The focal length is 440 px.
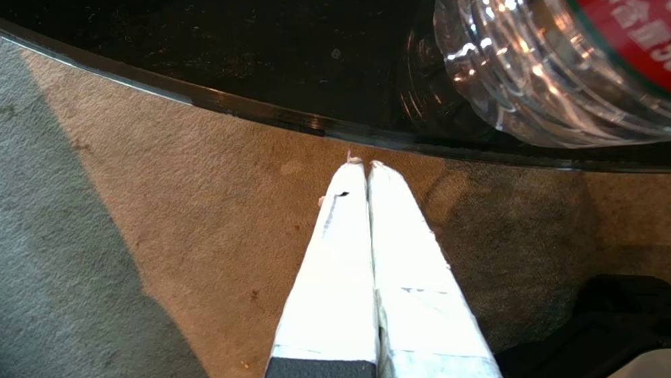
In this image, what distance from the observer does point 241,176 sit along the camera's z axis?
0.56m

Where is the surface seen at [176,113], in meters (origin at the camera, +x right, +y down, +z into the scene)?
(-0.204, -0.096, 0.551)

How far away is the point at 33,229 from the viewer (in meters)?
0.56

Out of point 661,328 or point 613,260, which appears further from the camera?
point 613,260

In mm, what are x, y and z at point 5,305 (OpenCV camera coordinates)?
(-445, 157, 566)

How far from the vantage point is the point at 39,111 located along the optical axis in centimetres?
55.2

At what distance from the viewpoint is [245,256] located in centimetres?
56.1

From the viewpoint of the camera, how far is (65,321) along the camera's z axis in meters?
0.57

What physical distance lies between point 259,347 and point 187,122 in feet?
1.01

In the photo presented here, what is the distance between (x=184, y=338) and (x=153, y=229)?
0.15 meters

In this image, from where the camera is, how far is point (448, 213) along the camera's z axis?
1.829ft

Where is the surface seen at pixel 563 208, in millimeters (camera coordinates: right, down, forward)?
(289, 25, 557)

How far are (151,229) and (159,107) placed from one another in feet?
0.52

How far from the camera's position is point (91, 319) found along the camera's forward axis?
56.8 centimetres

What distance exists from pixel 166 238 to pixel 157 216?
0.03 meters

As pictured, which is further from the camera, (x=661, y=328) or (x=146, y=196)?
(x=146, y=196)

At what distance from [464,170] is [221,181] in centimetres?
31.1

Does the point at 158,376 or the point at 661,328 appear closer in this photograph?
the point at 661,328

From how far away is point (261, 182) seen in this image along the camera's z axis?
0.56 metres

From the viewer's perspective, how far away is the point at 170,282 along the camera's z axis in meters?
0.56

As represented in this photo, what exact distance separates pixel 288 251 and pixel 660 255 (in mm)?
476
